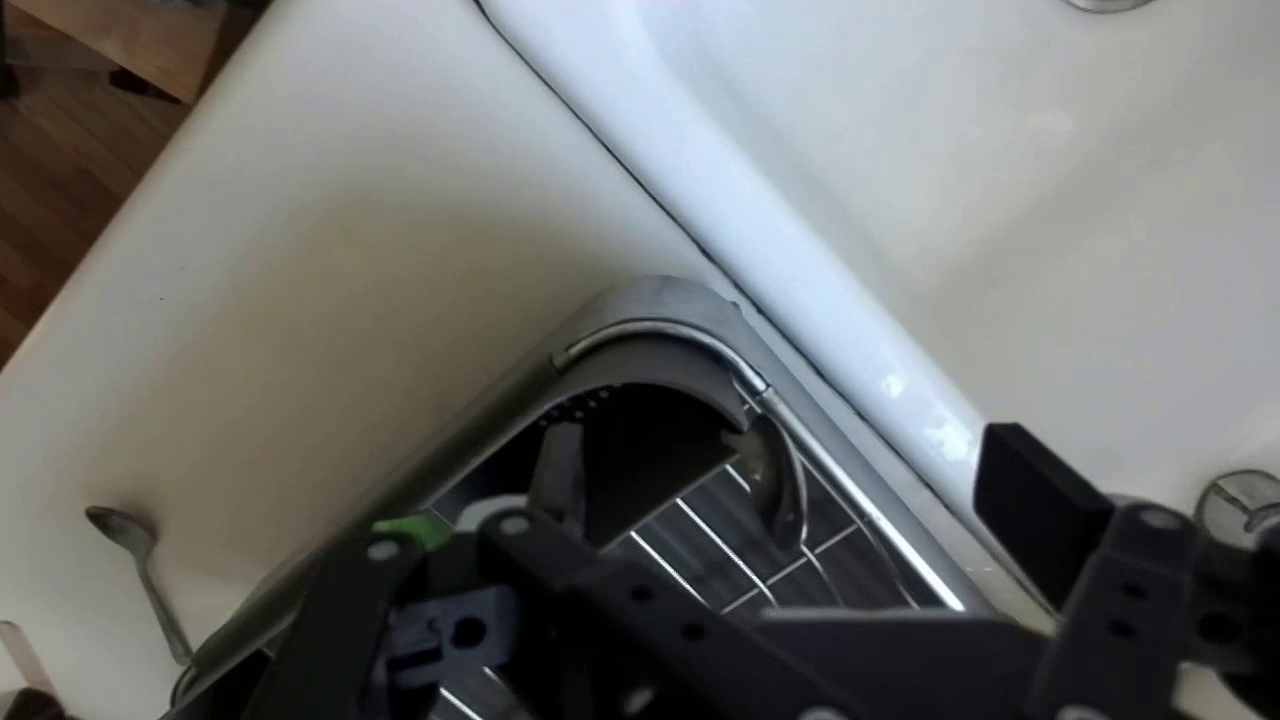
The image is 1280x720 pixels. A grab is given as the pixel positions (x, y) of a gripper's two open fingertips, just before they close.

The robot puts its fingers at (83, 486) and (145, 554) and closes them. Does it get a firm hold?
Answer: Yes

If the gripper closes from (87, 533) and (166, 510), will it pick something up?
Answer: Yes

